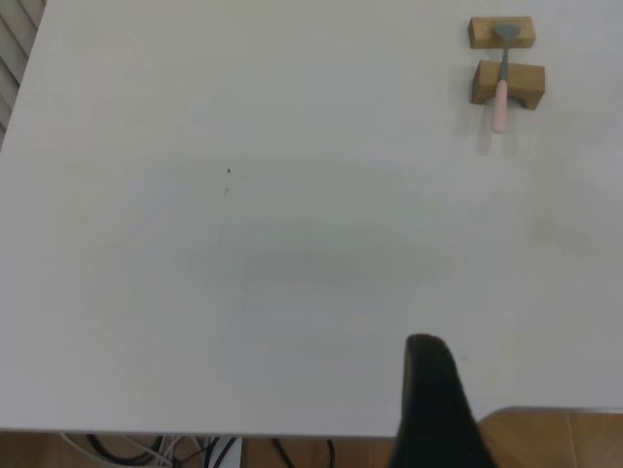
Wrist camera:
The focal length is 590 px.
The spoon — depth? Write "null" for anything that's not in the picture.
Answer: about 55.8 cm
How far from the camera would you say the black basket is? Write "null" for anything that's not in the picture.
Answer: null
